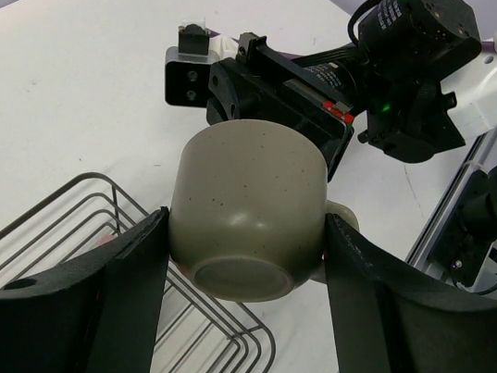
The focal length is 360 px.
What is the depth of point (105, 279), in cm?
8.4
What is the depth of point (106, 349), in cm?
8.5
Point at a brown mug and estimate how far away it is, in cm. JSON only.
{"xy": [249, 207], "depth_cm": 12.1}
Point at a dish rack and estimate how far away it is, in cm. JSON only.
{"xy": [214, 350], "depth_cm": 40.6}
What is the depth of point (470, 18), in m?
0.247
